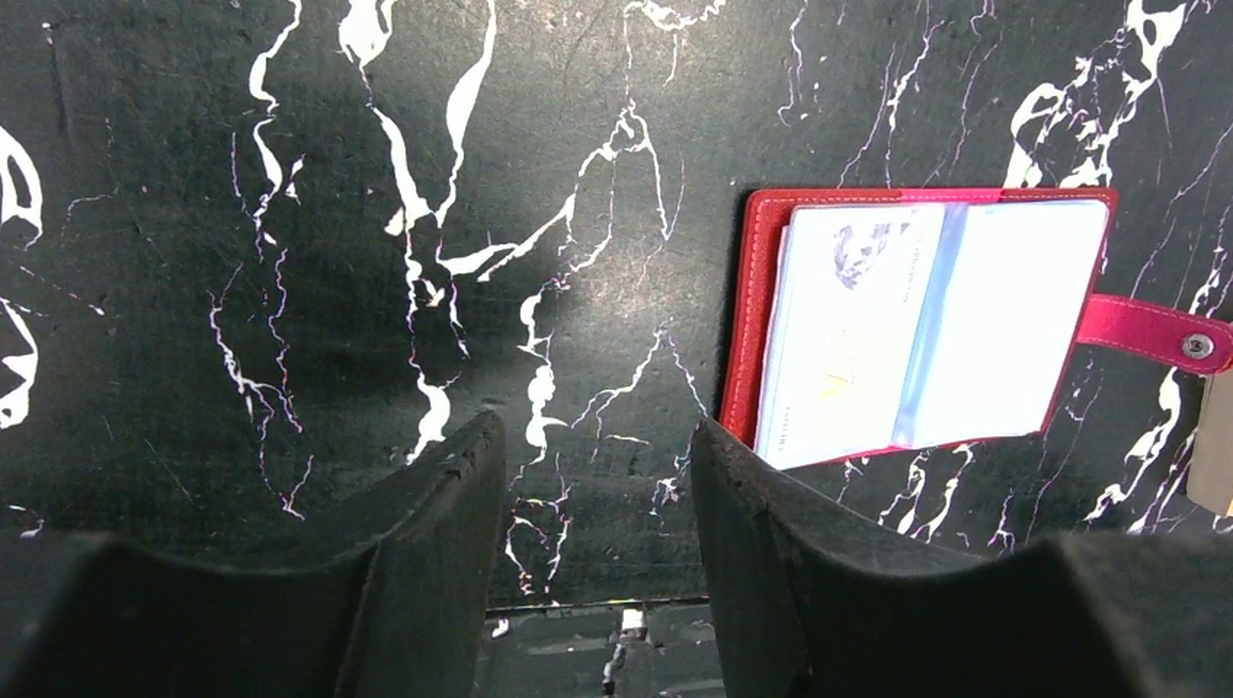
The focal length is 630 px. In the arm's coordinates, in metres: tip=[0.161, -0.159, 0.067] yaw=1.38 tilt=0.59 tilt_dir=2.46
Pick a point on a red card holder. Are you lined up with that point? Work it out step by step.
Red card holder: pixel (1149, 330)
Spot straight below the gripper: (545, 352)
Error right in the picture ≈ 0.240 m
Error up in the picture ≈ -0.008 m, after correcting for the viewing angle (in raw pixels, the point is above the landing spot)
Picture right, in the arm's axes = (cos(yaw), sin(yaw)) = (cos(1.38), sin(1.38)) = (0.190, 0.982)
Picture up, in the arm's axes = (-sin(yaw), cos(yaw)) = (-0.982, 0.190)
Move = error right × picture right + error up × picture up = 0.240 × (0.190, 0.982) + (-0.008) × (-0.982, 0.190) = (0.053, 0.234) m
Goal = tip + move = (0.161, -0.159) + (0.053, 0.234) = (0.214, 0.075) m
Length of the move = √(0.053² + 0.234²) = 0.240 m
Lined up (within 0.02 m)? 0.240 ≥ 0.02, so no
